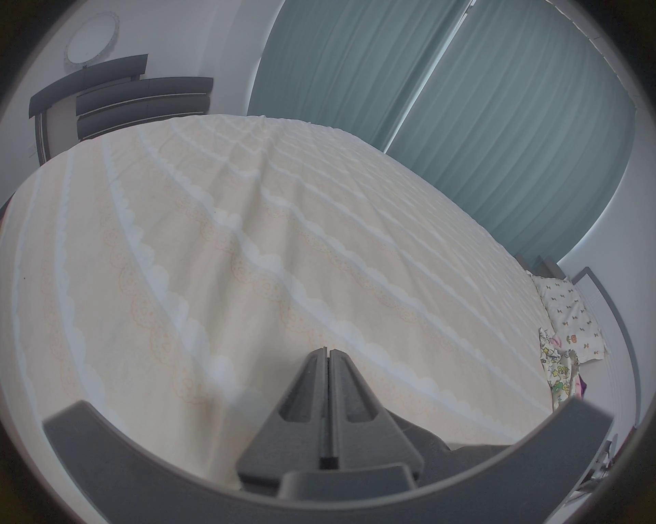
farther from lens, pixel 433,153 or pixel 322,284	pixel 433,153
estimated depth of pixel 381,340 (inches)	5.3
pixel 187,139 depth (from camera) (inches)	9.5
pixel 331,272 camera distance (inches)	6.4
